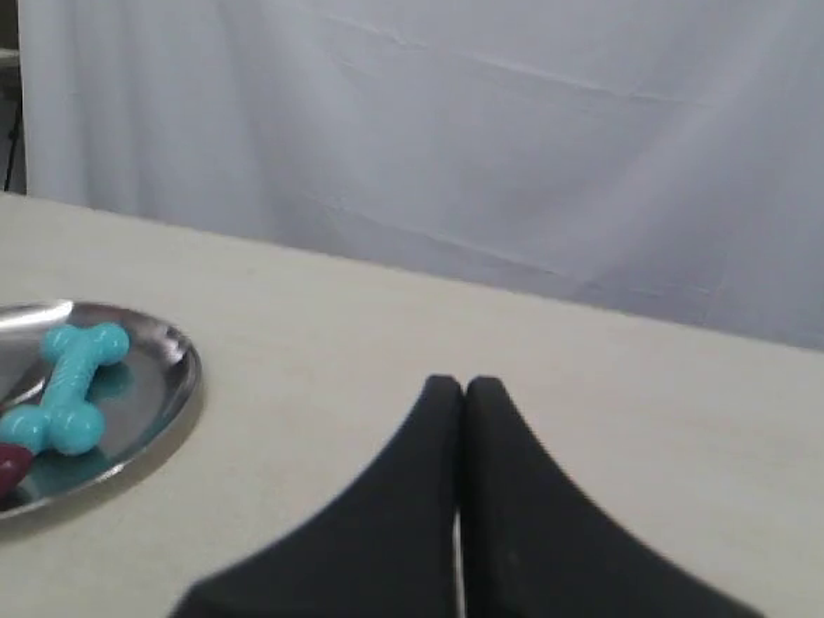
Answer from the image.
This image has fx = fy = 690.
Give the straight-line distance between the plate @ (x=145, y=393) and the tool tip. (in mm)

442 mm

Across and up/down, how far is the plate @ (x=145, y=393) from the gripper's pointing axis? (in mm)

left by 214 mm and down by 195 mm

